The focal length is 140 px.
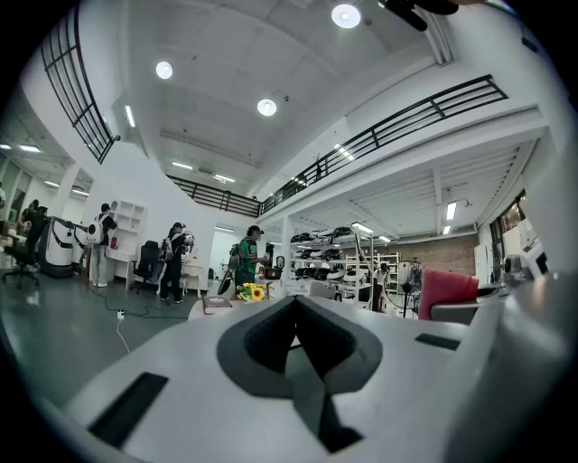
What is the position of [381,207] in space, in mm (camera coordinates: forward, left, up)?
(3185, -2347, 593)

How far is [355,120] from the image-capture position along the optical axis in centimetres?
266.6

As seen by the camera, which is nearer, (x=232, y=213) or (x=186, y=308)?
(x=186, y=308)

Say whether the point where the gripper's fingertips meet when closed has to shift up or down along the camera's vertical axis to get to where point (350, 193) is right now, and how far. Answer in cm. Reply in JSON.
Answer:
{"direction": "up", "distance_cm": 73.7}

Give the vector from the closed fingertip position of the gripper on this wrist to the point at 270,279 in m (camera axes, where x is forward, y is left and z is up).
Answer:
(2.353, 0.414, -0.885)

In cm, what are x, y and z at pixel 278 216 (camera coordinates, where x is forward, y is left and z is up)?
(422.2, 42.0, 42.4)

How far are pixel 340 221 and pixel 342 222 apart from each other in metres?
0.161

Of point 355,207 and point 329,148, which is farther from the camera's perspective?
point 329,148

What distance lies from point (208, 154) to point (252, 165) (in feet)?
7.756

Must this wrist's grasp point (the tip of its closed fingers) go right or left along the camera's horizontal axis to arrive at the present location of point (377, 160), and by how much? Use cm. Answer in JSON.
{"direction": "right", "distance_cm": 133.0}

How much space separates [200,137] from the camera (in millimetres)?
4724

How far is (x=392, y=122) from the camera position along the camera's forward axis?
6.041 feet

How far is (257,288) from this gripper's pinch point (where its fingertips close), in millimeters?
912

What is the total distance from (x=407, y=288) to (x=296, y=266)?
2.651 meters

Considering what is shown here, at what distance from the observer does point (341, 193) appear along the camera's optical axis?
94.40 inches

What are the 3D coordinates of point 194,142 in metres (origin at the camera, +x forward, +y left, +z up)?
(4.921, 4.553, 4.104)

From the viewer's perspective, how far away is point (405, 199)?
2.571 metres

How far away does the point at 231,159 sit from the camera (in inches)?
243.90

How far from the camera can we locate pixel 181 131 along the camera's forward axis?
166.78 inches

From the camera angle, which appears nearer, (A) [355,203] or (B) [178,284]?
(B) [178,284]

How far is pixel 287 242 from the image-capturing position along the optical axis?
11.906 ft

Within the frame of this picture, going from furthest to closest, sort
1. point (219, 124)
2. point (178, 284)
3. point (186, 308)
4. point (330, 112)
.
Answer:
point (219, 124) → point (330, 112) → point (178, 284) → point (186, 308)

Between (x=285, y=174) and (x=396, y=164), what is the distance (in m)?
4.873

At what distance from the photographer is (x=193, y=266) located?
2852 millimetres

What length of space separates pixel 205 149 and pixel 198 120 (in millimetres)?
1612

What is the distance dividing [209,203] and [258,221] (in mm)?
2127

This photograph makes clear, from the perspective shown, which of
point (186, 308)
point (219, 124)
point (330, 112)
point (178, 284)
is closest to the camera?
point (186, 308)
